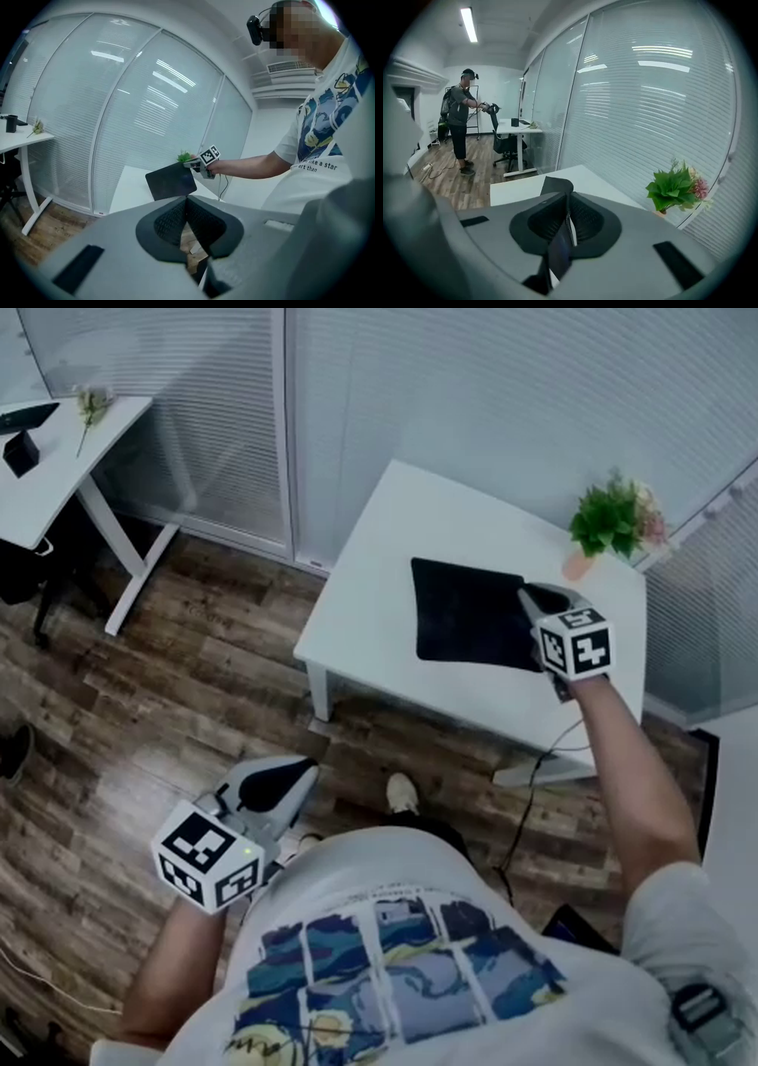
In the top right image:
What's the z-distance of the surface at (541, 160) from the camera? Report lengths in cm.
About 144.2 cm
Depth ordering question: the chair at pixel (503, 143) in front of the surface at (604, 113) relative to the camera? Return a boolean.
False
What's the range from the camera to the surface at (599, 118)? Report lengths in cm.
About 57.8 cm
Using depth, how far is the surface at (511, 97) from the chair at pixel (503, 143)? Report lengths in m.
About 2.881 m
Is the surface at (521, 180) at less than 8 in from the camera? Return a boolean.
False
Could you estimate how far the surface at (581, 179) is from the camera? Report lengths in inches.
About 21.0 in
